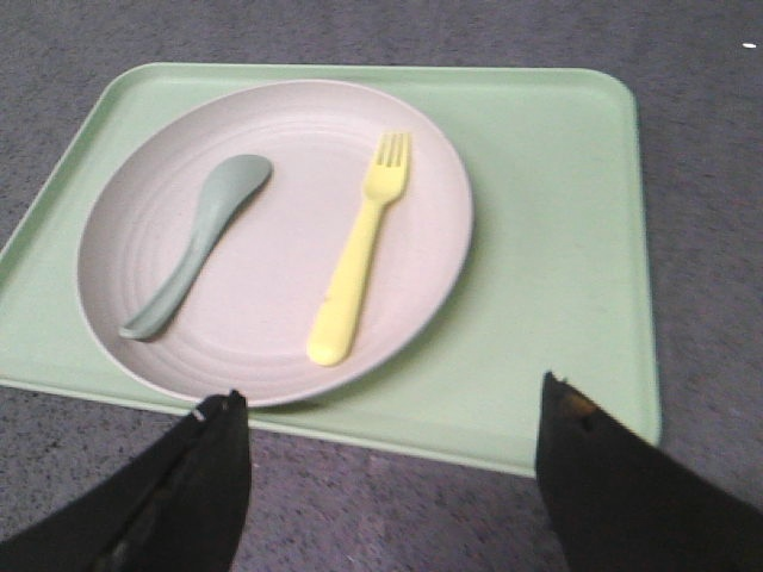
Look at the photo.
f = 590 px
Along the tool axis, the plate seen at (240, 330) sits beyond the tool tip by 7.6 in.
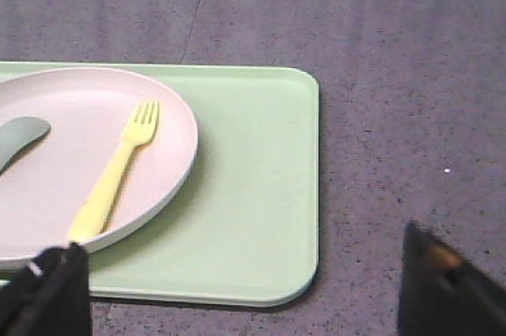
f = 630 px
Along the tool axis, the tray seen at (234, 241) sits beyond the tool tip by 10.6 in.
